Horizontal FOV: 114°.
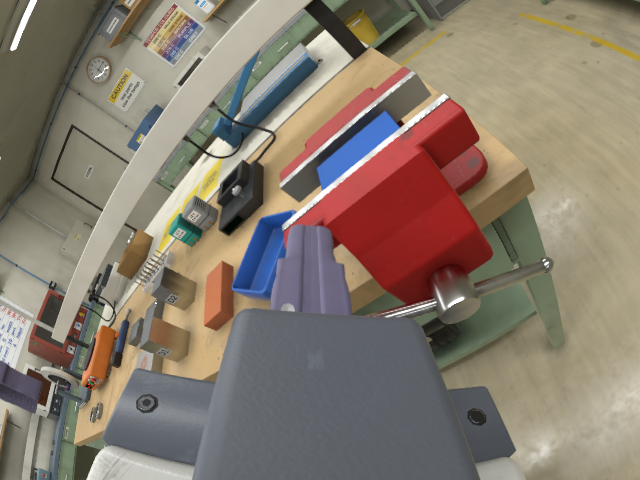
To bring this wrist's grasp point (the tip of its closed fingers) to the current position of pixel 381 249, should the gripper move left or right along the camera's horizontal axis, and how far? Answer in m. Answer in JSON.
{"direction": "right", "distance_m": 0.044}

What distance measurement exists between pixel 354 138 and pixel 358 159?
0.089ft

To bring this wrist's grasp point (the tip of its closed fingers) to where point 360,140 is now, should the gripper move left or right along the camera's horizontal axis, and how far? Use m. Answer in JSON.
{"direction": "right", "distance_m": 0.034}

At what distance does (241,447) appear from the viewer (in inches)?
1.09

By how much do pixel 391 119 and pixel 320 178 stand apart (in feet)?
0.220

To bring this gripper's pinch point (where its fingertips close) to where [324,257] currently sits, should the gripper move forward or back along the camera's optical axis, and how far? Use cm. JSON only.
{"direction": "back", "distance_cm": 3.5}

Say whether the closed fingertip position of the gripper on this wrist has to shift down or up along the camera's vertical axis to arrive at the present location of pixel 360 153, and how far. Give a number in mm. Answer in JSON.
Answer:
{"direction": "up", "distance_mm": 59}

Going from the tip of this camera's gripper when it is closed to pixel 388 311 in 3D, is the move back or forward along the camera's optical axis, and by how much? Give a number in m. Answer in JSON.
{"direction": "forward", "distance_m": 0.025}

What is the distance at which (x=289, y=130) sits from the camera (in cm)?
68.7

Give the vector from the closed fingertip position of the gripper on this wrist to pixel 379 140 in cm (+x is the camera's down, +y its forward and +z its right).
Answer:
(-6.6, 3.5, 4.5)

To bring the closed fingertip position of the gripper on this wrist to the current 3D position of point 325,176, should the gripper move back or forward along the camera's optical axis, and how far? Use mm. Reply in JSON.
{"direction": "forward", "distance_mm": 60}

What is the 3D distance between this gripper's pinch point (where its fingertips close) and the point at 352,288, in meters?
0.169

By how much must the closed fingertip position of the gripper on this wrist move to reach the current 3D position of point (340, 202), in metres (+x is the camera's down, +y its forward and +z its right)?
(-0.023, 0.023, 0.018)

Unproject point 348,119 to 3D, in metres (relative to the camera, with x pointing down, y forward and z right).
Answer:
(-0.094, 0.238, 0.022)

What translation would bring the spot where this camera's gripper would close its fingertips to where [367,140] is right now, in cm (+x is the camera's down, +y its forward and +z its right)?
(-6.9, 4.5, 3.9)

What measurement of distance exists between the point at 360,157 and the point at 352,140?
2.6 cm

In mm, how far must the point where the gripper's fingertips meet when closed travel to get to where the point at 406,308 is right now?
77

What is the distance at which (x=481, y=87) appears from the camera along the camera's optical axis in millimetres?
1479

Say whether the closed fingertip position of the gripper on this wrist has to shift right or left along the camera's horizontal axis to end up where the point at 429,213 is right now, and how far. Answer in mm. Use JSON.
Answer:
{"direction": "right", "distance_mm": 70}

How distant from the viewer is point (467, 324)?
811 millimetres
